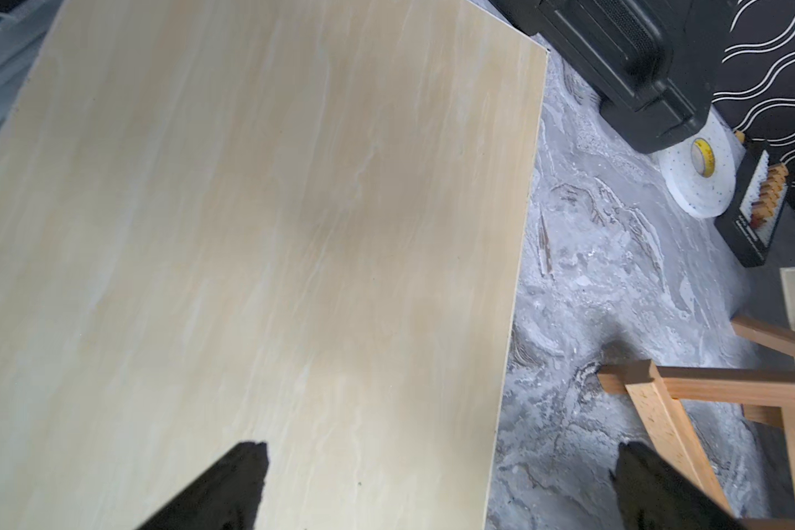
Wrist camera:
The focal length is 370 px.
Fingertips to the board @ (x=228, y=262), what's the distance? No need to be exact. 18 centimetres.
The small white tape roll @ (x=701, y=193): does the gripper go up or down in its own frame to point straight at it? Down.
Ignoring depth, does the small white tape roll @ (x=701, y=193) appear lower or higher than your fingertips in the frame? Higher.
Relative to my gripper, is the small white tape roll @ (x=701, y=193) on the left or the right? Right.
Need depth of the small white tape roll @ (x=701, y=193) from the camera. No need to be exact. 40 centimetres.
